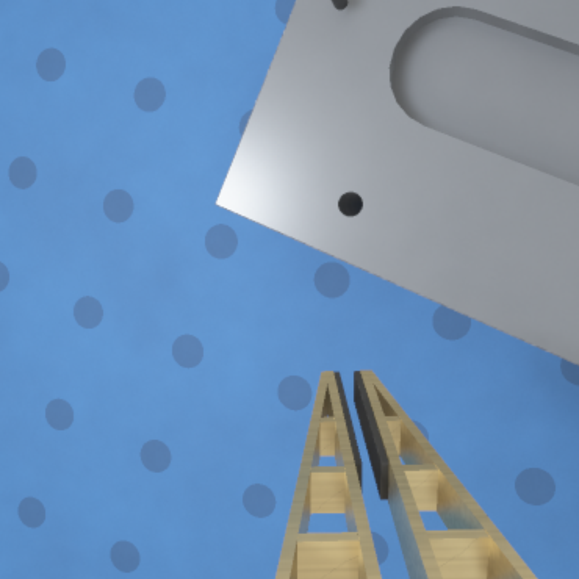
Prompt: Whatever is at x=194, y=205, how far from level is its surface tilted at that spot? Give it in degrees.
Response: 0°

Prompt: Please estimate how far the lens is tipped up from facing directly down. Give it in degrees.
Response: 14°

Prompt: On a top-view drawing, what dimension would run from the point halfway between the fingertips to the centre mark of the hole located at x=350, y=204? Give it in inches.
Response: 1.7 inches

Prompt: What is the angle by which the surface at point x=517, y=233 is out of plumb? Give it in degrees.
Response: 90°

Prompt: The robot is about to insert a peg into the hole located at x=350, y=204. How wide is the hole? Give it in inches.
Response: 0.3 inches

